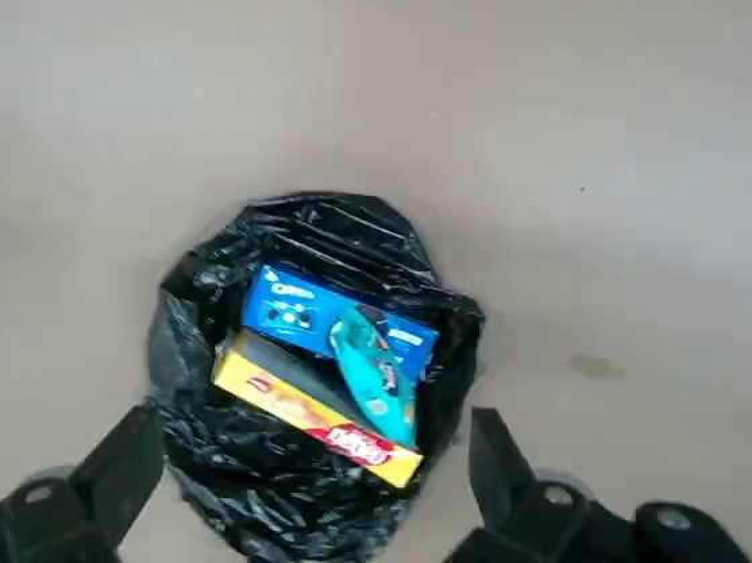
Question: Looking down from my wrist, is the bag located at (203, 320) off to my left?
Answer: yes

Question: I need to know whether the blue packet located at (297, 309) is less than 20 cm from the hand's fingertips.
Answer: no

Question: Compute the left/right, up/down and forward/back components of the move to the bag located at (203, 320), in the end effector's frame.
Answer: left by 13.2 cm, down by 6.2 cm and forward by 32.9 cm

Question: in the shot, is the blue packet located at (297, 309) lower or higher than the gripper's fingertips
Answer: higher

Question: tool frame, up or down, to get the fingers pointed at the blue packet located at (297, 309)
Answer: down

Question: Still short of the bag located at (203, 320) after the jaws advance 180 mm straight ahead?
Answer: yes

